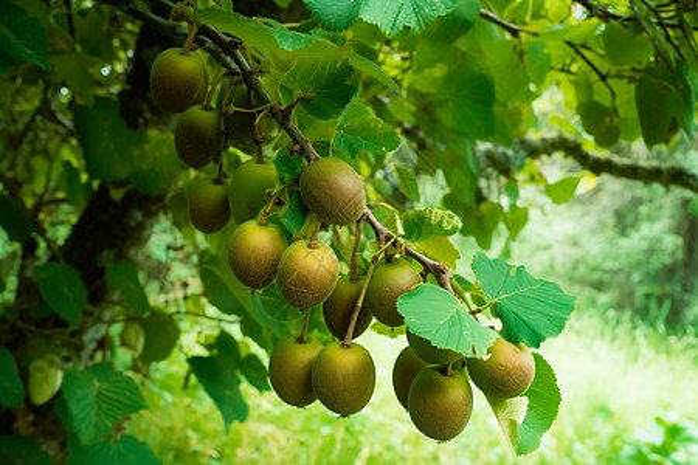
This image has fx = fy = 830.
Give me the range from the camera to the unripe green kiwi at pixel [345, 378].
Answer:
Its depth is about 61.5 cm.
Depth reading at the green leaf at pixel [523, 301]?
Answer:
Its depth is about 61.0 cm.
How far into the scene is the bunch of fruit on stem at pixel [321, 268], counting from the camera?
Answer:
Maybe 60.3 cm.
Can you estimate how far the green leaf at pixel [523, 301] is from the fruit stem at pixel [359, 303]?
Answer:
The distance is about 12.1 cm.
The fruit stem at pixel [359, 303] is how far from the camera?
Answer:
62.0 cm or so.
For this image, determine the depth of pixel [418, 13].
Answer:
Close to 64.9 cm.
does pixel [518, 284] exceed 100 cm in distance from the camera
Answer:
no
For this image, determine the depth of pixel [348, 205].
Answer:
Roughly 60.7 cm from the viewpoint.
